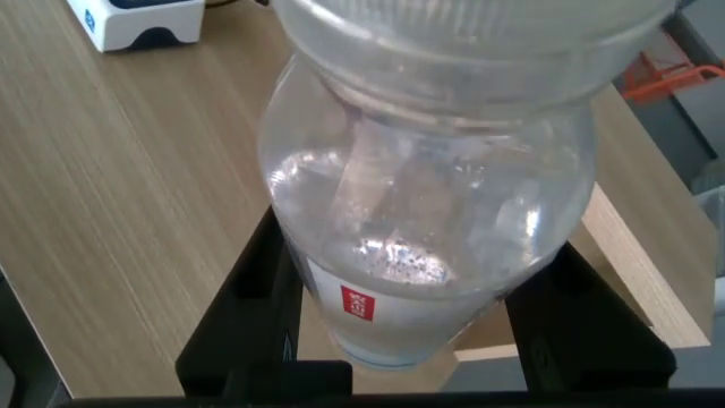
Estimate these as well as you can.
i need the depth for the red label seen at 356,303
Report lengths in centimetres. No need to be exact. Answer in a sentence.

From the viewpoint of this photo, the red label seen at 356,303 is 8 cm away.

Estimate depth: the spot at pixel 84,305. Report lengths in centimetres. No need to be exact. Answer in a sentence.

The camera is separated from the spot at pixel 84,305 by 30 cm.

Between the red label seen at 356,303 and the spot at pixel 576,322, how far is it, in centimetres? No need to be exact. Answer in a sentence.

As the crow flies, the spot at pixel 576,322 to the red label seen at 356,303 is 4 cm.

Which is closest to the camera between the spot at pixel 544,371 and the spot at pixel 104,362? Answer in a sentence.

Of the spot at pixel 544,371 and the spot at pixel 104,362, nearest the camera position is the spot at pixel 544,371.

